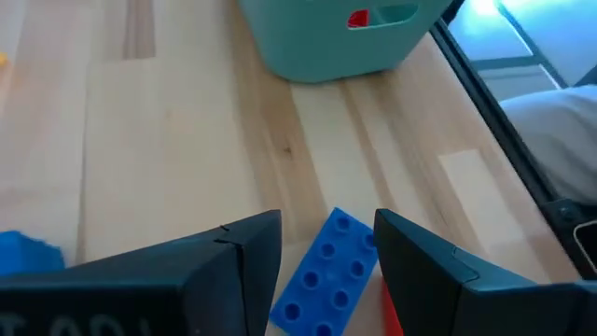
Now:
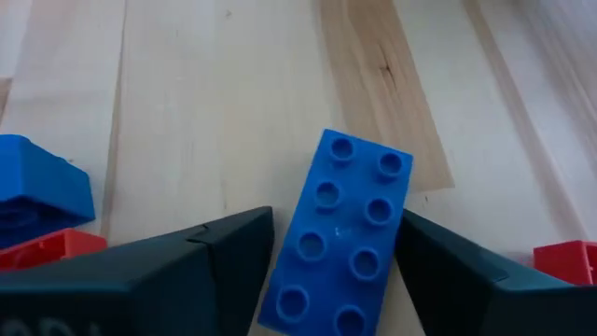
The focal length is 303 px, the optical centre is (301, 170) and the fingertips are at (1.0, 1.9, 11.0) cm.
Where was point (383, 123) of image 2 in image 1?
[285, 192]
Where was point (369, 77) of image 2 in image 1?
[275, 157]
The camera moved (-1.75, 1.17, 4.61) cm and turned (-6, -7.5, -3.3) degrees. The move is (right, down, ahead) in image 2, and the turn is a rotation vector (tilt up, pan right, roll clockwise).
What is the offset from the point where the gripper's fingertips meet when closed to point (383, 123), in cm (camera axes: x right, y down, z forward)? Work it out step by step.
Match in image 1: (285, 192)
Lens distortion: small
Corrected for the turn = (285, 192) rotated by (6, 7.5, 3.3) degrees = (324, 160)
Shift in x = 324 − 383 = -59 px
Pixels from centre = 324 − 301 = 23 px
Depth = (focal length × move right − pixels from centre × move ahead) ÷ shift = (303 × (-1.75) − 23 × 4.61) ÷ (-59) = (-530.25 − 106.03) ÷ (-59) = -636.28 ÷ (-59) = 10.8 cm
Right of the camera = (x − centre x) × depth ÷ focal length = (383 − 301) × 10.8 ÷ 303 = 2.9 cm
Down from the camera = (y − centre y) × depth ÷ focal length = (123 − 170) × 10.8 ÷ 303 = -1.7 cm
Offset = (right, down, depth) − fingertips = (2.9, -1.7, 10.8) − (1.0, 1.9, 11.0) = (1.9, -3.6, -0.2) cm
Between the fingers? no
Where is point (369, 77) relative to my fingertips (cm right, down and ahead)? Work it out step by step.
Match in image 1: (275, 157)
Lens distortion: small
Corrected for the turn = (275, 157) rotated by (6, 7.5, 3.3) degrees = (316, 125)
Shift in x = 316 − 369 = -53 px
Pixels from centre = 316 − 301 = 15 px
Depth = (focal length × move right − pixels from centre × move ahead) ÷ shift = (303 × (-1.75) − 15 × 4.61) ÷ (-53) = (-530.25 − 69.15) ÷ (-53) = -599.4 ÷ (-53) = 11.3 cm
Right of the camera = (x − centre x) × depth ÷ focal length = (369 − 301) × 11.3 ÷ 303 = 2.5 cm
Down from the camera = (y − centre y) × depth ÷ focal length = (77 − 170) × 11.3 ÷ 303 = -3.5 cm
Offset = (right, down, depth) − fingertips = (2.5, -3.5, 11.3) − (1.0, 1.9, 11.0) = (1.5, -5.4, 0.3) cm
Between the fingers? no
